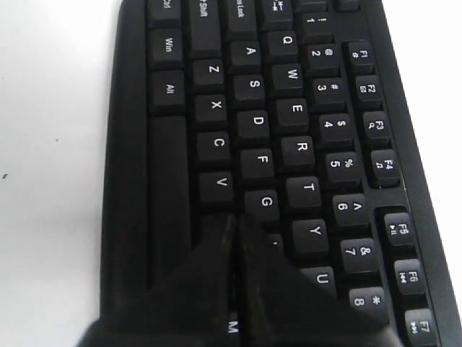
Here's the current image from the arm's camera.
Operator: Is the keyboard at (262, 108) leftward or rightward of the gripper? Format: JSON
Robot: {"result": "right"}
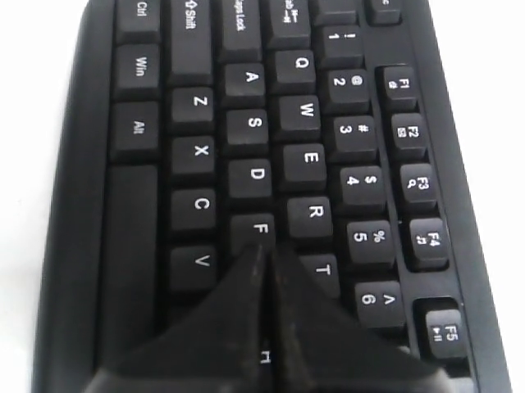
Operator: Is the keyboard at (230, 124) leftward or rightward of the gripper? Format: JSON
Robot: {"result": "left"}
